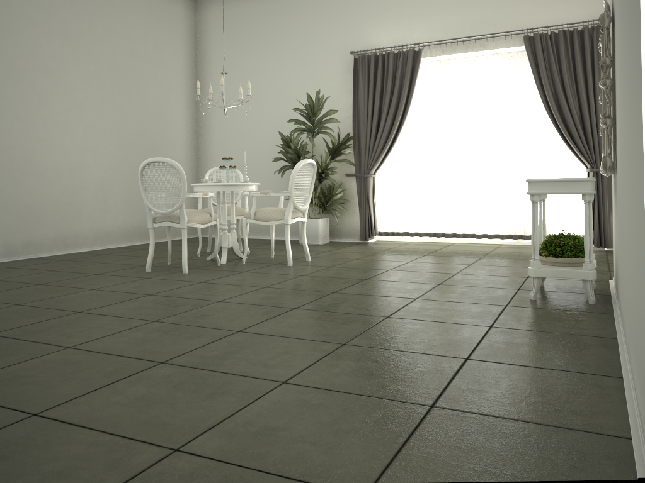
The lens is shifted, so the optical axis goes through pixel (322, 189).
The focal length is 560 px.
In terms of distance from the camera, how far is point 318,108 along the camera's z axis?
292 inches

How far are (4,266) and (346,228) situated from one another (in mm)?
4266

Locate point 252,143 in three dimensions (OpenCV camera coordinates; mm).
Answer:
(-1085, -717, 8669)

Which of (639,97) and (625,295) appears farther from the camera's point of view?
(625,295)

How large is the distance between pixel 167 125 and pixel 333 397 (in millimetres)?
7172

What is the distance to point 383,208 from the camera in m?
7.64

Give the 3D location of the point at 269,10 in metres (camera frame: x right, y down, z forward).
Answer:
(-0.82, -2.74, 8.52)

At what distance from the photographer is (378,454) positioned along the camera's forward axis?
61.8 inches

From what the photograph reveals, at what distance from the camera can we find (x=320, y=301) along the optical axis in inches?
147

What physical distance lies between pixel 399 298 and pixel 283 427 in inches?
84.2

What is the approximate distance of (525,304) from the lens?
354cm

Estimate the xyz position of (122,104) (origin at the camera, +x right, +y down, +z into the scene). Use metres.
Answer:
(-2.78, -1.17, 7.72)

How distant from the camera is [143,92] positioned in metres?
8.08

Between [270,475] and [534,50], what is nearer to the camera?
[270,475]

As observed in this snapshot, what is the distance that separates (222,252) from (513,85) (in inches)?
160

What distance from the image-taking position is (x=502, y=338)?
2762 millimetres

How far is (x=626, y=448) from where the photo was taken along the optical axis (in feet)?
5.21

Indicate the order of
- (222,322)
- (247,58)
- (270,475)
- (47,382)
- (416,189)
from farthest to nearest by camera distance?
(247,58) > (416,189) > (222,322) > (47,382) > (270,475)

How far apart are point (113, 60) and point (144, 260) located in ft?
10.2

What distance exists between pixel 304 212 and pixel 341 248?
1442 millimetres

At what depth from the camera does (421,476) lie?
1.45 meters

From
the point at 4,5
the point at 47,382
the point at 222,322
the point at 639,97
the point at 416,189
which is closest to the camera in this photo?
the point at 639,97

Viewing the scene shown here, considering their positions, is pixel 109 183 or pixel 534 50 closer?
pixel 534 50
